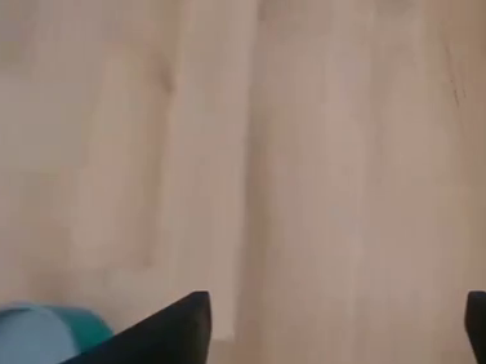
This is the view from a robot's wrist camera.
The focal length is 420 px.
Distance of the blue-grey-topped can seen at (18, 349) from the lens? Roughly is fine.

~186 mm

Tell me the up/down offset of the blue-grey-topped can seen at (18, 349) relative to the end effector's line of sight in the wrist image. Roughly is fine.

down by 57 mm

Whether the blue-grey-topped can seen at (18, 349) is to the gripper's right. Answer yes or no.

no

